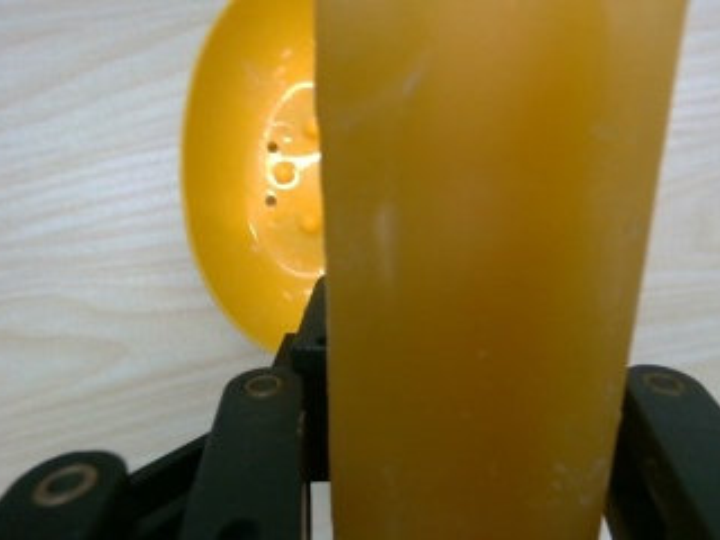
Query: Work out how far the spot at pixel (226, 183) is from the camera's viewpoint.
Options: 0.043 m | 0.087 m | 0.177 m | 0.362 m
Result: 0.177 m
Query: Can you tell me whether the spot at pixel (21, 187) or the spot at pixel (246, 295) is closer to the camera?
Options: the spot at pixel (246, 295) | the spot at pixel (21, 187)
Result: the spot at pixel (246, 295)
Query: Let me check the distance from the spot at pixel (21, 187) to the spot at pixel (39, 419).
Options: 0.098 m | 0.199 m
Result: 0.098 m
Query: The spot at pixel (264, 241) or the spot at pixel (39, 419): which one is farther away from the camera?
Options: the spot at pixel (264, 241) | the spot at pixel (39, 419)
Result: the spot at pixel (39, 419)
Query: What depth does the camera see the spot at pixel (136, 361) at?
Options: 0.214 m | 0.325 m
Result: 0.214 m
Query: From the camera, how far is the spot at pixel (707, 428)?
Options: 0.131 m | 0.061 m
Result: 0.061 m
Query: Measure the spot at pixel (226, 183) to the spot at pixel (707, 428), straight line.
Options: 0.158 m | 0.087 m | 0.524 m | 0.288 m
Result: 0.158 m
